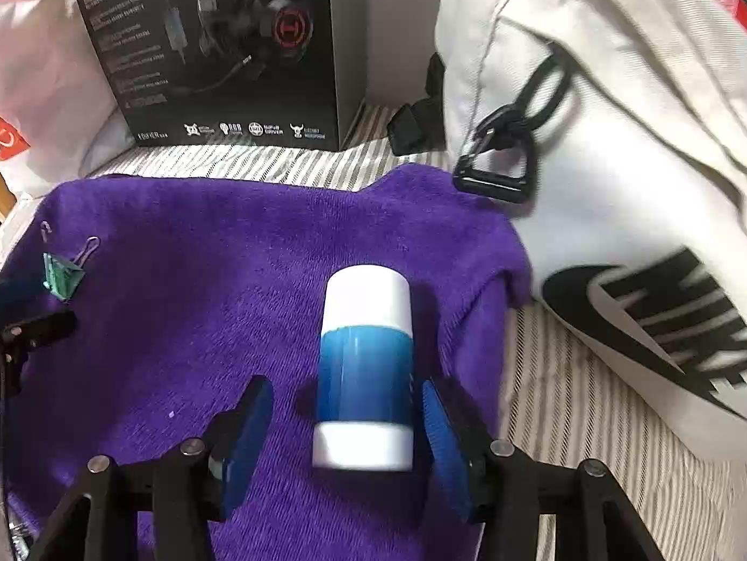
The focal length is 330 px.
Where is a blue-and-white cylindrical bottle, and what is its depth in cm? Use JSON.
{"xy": [365, 369], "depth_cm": 11.0}
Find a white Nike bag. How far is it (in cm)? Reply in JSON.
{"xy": [609, 201], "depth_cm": 8.4}
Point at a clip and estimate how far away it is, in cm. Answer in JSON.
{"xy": [63, 275], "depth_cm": 15.8}
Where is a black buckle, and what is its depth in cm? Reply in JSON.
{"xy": [495, 164], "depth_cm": 10.9}
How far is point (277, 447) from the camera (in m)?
0.13
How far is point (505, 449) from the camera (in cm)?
7.0
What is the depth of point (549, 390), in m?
0.14
